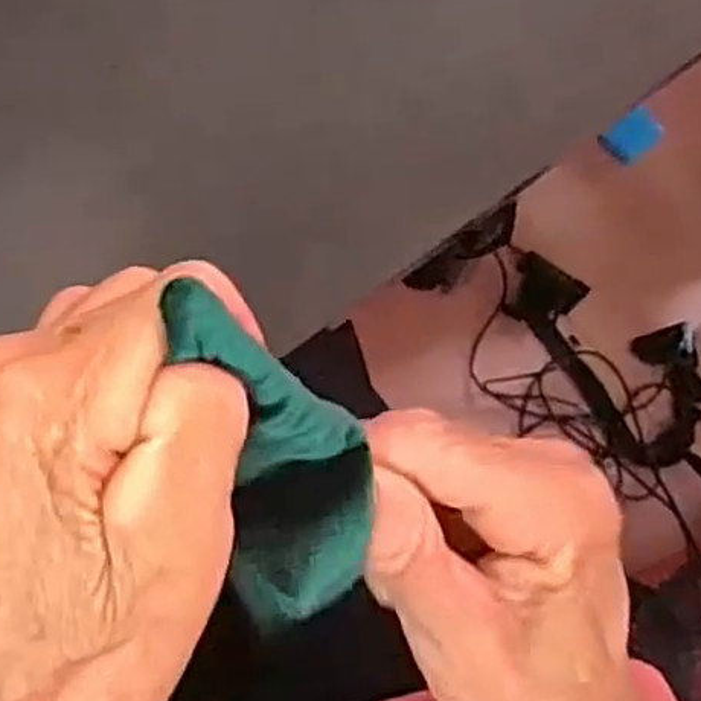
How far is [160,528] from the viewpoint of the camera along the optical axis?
18.2 cm

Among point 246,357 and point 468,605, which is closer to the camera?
point 246,357

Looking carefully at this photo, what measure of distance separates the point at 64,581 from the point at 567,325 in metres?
0.954

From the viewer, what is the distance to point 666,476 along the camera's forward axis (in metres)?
1.034

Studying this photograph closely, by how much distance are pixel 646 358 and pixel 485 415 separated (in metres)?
0.187

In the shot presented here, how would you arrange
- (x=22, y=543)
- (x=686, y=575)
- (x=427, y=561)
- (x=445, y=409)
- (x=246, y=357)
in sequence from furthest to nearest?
(x=445, y=409), (x=686, y=575), (x=427, y=561), (x=246, y=357), (x=22, y=543)

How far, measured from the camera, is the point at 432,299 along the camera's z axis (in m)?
1.065

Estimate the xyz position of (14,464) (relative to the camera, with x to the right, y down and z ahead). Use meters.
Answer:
(-0.061, 0.020, 0.178)

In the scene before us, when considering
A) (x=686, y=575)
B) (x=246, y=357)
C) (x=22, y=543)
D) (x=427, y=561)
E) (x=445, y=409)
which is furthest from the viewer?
(x=445, y=409)

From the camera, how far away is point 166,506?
0.183 meters

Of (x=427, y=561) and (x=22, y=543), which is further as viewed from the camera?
(x=427, y=561)

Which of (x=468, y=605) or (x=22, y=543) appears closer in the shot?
(x=22, y=543)

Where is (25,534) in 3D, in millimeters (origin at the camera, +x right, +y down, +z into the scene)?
(-59, 33, 178)

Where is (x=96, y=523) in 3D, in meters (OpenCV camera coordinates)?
(-0.046, 0.031, 0.180)

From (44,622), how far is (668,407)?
0.954 metres

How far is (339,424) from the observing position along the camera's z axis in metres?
0.229

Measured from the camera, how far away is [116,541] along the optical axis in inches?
7.09

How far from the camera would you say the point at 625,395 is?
3.475 ft

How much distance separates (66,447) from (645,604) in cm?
60.6

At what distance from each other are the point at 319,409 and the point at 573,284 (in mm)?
902

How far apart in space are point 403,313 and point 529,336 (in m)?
0.140

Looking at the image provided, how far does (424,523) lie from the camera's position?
0.794 ft

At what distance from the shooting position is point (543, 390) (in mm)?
1058
